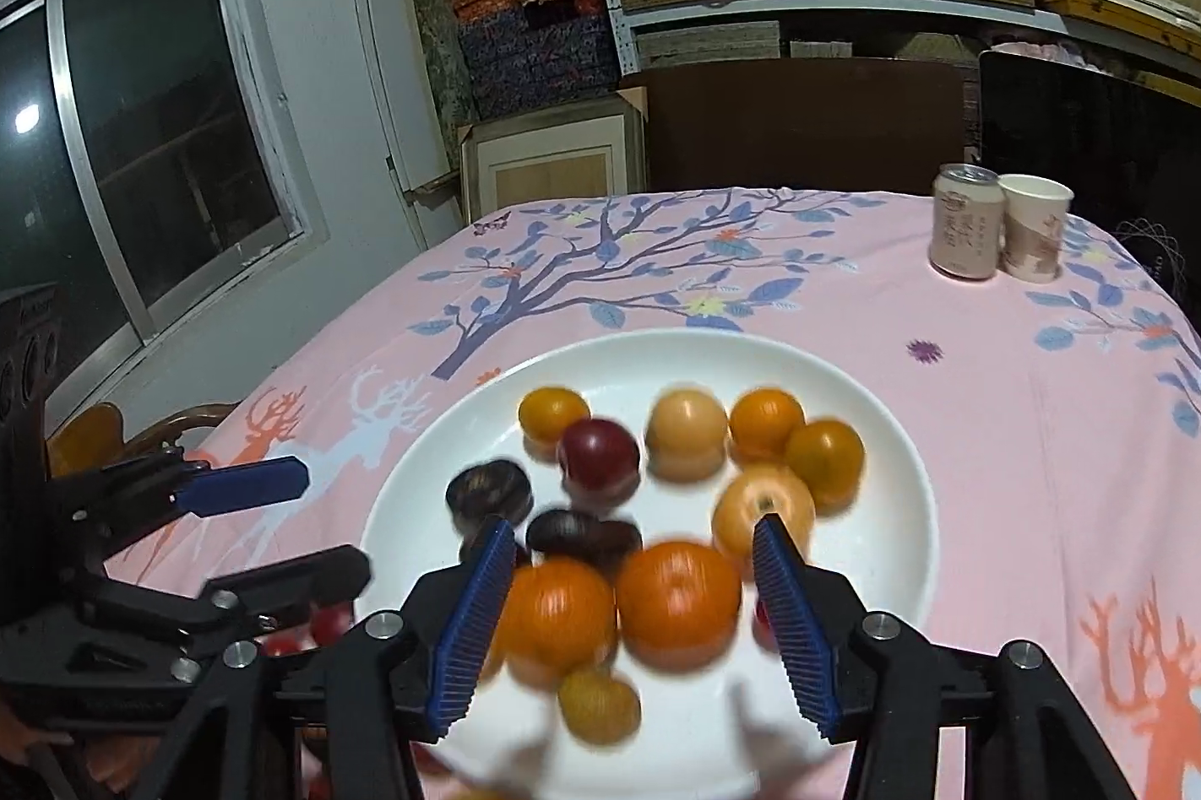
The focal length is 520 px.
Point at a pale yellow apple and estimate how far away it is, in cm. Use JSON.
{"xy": [687, 429], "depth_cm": 23.4}
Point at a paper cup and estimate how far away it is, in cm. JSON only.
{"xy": [1035, 224], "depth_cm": 32.2}
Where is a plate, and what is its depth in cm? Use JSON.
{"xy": [886, 494], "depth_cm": 20.6}
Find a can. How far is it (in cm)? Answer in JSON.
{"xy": [961, 233], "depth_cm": 35.2}
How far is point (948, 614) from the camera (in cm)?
17.2
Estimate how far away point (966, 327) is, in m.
0.322
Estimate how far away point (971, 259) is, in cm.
36.0
